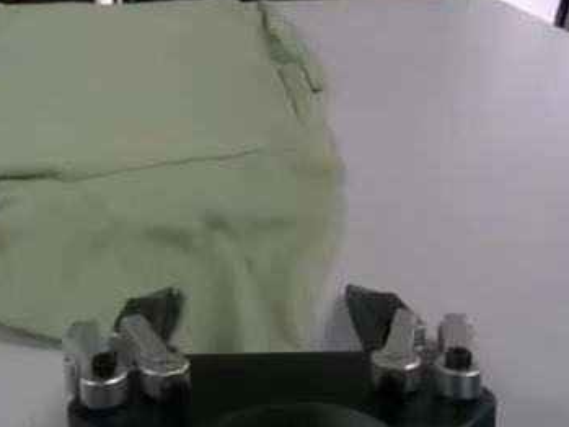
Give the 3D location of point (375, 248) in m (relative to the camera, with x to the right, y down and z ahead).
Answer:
(0.043, 0.017, 0.265)

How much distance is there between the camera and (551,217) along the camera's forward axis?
0.954ft

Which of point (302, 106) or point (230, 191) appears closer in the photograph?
point (230, 191)

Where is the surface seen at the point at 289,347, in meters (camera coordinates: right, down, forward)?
(0.001, 0.051, 0.209)

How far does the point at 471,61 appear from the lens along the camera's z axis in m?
0.47

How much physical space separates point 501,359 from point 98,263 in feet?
0.56

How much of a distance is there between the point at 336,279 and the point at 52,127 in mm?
219

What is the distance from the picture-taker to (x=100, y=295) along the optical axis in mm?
221

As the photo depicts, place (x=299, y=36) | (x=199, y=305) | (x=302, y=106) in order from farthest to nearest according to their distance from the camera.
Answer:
(x=299, y=36)
(x=302, y=106)
(x=199, y=305)

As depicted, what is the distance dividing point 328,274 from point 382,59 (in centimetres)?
28.5

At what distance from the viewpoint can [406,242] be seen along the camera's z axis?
0.27 metres

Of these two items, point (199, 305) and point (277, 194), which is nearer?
point (199, 305)

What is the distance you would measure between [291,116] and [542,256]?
181 millimetres

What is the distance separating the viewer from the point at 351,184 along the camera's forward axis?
0.31 metres

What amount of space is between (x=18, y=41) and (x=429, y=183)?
1.301 ft

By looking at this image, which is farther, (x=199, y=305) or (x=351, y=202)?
(x=351, y=202)

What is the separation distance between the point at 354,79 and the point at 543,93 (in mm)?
143

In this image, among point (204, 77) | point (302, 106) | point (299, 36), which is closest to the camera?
point (302, 106)

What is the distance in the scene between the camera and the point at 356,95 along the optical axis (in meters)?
0.41

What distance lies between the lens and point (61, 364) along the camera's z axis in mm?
198

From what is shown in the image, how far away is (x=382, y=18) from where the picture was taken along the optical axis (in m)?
0.57

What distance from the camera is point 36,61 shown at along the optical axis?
44.2cm

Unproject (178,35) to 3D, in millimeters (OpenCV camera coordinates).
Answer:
(-102, -171, 505)
